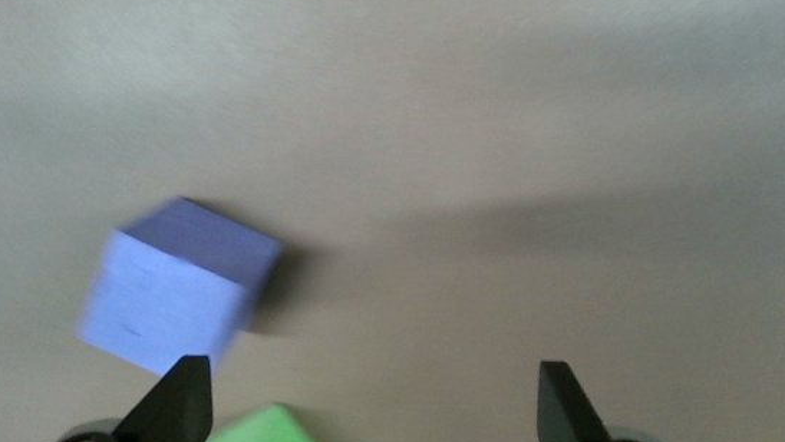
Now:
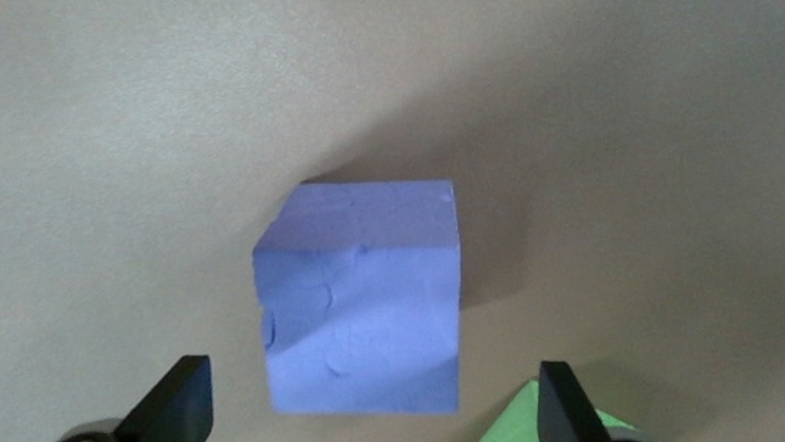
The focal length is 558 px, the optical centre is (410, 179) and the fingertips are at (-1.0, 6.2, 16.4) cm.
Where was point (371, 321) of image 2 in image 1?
[173, 308]
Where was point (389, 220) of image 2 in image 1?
[216, 249]
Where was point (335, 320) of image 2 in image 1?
[147, 297]
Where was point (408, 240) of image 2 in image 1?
[218, 267]
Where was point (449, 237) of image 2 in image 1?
[246, 278]
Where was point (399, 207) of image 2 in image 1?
[230, 244]
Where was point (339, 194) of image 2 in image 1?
[201, 217]
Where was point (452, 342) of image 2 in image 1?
[214, 345]
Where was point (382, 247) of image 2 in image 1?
[198, 264]
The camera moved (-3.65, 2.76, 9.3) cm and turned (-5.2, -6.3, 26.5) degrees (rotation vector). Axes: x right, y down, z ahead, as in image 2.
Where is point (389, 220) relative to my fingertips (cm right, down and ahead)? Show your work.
Same point in image 1: (216, 249)
Lens distortion: small
Without the rotation = (216, 249) rotated by (5.2, 6.3, -26.5) degrees = (320, 261)
Disparity in x = 320 - 389 = -69 px
Pixels from centre = 320 - 410 = -90 px
Depth = (focal length × move right - pixels from centre × move ahead) / disparity = (558 × (-3.65) - (-90) × 9.3) / (-69) = (-2036.7 - (-837)) / (-69) = -1199.7 / (-69) = 17.4 cm
Right of the camera = (x - centre x) × depth / focal length = (389 - 410) × 17.4 / 558 = -0.7 cm
Down from the camera = (y - centre y) × depth / focal length = (220 - 179) × 17.4 / 558 = 1.3 cm
From the fingertips = (right, down, depth) - fingertips = (-0.7, 1.3, 17.4) - (-1.0, 6.2, 16.4) = (0.3, -4.9, 1.0) cm
Would closing now pinch that exact spot? no
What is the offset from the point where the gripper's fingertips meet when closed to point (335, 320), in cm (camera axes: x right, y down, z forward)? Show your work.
Same point in image 1: (147, 297)
Lens distortion: small
Without the rotation = (147, 297) rotated by (5.2, 6.3, -26.5) degrees = (285, 328)
Disparity in x = 285 - 335 = -50 px
Pixels from centre = 285 - 410 = -125 px
Depth = (focal length × move right - pixels from centre × move ahead) / disparity = (558 × (-3.65) - (-125) × 9.3) / (-50) = (-2036.7 - (-1162.5)) / (-50) = -874.2 / (-50) = 17.5 cm
Right of the camera = (x - centre x) × depth / focal length = (335 - 410) × 17.5 / 558 = -2.4 cm
Down from the camera = (y - centre y) × depth / focal length = (320 - 179) × 17.5 / 558 = 4.4 cm
From the fingertips = (right, down, depth) - fingertips = (-2.4, 4.4, 17.5) - (-1.0, 6.2, 16.4) = (-1.4, -1.8, 1.1) cm
Would closing now pinch that exact spot? maybe
